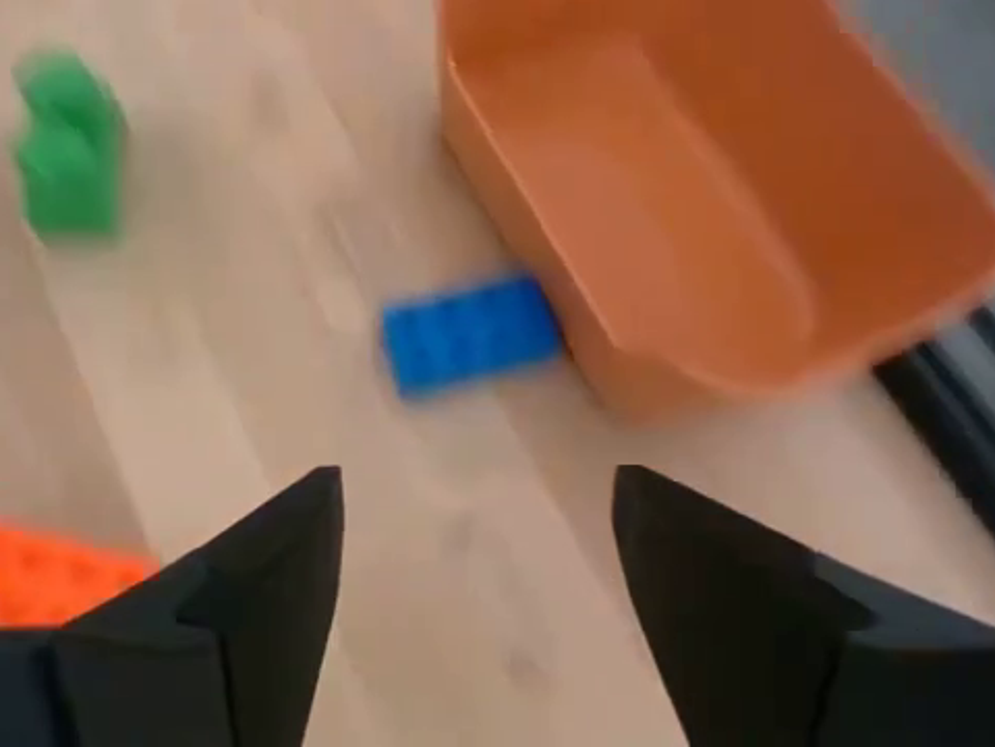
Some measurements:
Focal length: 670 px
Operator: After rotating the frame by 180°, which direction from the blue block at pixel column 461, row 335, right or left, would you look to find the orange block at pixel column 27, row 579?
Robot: right
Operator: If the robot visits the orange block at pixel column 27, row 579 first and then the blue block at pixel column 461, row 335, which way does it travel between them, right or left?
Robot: right
